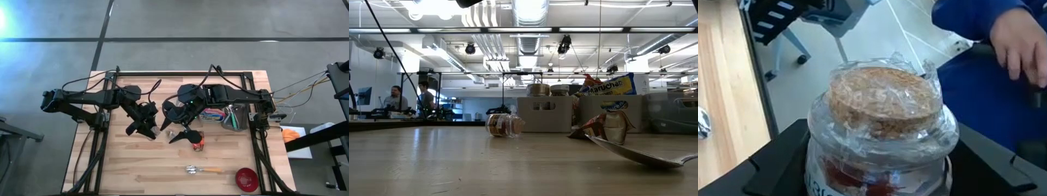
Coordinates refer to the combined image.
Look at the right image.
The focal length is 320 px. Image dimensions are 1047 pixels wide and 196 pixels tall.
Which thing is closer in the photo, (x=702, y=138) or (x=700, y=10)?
(x=702, y=138)

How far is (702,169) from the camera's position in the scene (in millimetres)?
376

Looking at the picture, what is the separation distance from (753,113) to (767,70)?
1.346 meters

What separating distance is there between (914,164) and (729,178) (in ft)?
0.129

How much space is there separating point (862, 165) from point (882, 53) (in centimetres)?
322.6

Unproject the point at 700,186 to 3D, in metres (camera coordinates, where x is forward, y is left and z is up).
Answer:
(0.366, 0.207, -0.107)

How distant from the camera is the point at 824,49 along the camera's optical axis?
2.395 metres

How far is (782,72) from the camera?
1879 mm

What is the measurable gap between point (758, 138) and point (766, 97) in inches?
3.30

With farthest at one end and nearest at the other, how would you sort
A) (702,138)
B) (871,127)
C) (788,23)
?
(788,23) → (702,138) → (871,127)

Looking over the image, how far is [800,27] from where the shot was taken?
7.454 feet

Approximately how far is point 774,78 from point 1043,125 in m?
1.518

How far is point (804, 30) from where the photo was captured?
90.44 inches

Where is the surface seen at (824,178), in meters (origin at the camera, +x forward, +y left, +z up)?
(0.075, 0.012, -0.019)

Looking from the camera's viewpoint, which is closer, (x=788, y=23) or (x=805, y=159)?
(x=805, y=159)

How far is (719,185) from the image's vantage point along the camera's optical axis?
6.1 centimetres

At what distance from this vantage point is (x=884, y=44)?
3.426 metres

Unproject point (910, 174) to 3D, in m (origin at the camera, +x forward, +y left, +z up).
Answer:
(0.072, -0.008, -0.017)

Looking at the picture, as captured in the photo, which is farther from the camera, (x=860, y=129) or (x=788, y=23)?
(x=788, y=23)

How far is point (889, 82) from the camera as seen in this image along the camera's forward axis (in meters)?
0.083

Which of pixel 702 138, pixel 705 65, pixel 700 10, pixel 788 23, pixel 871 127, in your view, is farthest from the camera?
pixel 788 23

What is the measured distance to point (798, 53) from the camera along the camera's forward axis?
210.8cm
